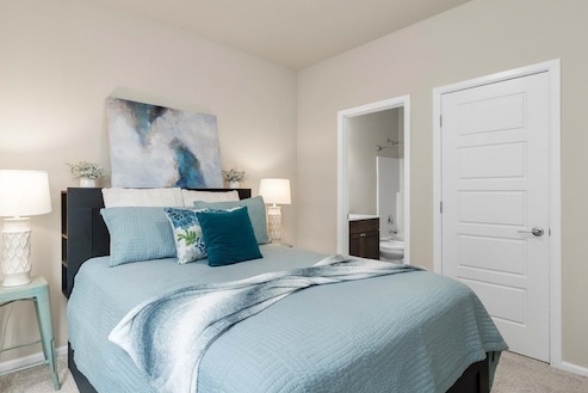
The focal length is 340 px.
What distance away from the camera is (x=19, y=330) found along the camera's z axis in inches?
90.6

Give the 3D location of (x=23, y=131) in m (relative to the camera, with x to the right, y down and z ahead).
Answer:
(-1.91, -0.45, 2.30)

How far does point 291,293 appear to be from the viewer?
4.69 ft

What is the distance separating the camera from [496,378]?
7.60 feet

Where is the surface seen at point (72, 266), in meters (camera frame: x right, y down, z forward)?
(-1.48, 0.47, 2.21)

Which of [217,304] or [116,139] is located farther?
[116,139]

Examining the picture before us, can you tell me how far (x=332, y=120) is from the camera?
390 centimetres

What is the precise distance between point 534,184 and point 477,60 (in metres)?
1.07

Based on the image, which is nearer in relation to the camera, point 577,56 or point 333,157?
point 577,56

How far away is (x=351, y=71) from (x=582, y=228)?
2418mm

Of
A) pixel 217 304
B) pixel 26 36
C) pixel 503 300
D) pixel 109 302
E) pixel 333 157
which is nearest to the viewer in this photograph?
pixel 217 304

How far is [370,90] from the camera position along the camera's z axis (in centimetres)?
353

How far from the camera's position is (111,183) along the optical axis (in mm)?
2644

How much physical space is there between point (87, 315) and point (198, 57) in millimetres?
2496

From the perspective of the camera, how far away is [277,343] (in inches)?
39.2

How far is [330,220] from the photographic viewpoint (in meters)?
3.94

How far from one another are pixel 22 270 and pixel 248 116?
247cm

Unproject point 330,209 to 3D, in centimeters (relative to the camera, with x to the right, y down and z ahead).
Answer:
(41, 15, 394)

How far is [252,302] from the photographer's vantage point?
125 centimetres

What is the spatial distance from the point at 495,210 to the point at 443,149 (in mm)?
640

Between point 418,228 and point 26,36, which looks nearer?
point 26,36

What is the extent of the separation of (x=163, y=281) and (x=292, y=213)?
2.66 meters

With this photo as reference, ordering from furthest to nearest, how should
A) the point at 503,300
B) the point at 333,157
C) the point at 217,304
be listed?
the point at 333,157
the point at 503,300
the point at 217,304
